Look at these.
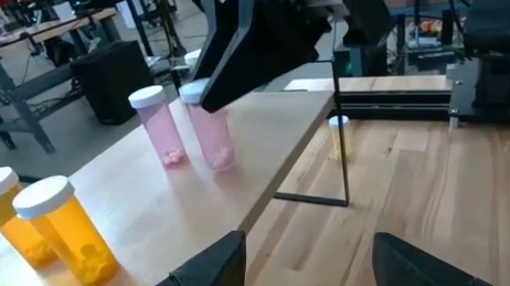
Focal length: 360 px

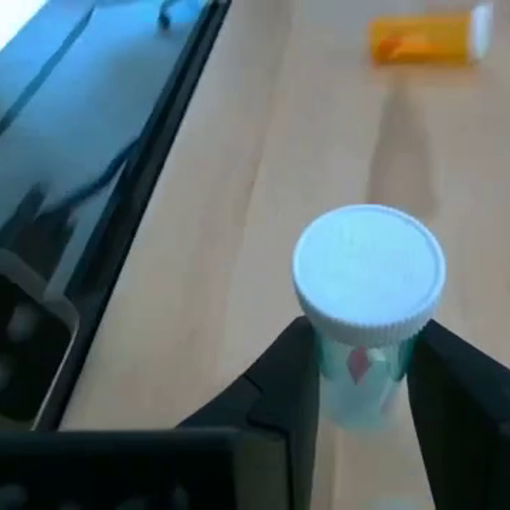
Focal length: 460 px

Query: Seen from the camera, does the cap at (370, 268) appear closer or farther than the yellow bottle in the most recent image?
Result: closer
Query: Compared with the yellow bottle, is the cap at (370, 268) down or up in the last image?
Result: down
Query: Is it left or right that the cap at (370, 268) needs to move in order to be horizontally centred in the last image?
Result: left
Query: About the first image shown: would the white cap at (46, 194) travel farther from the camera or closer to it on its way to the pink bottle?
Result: farther
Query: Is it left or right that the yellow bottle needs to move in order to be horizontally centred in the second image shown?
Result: left
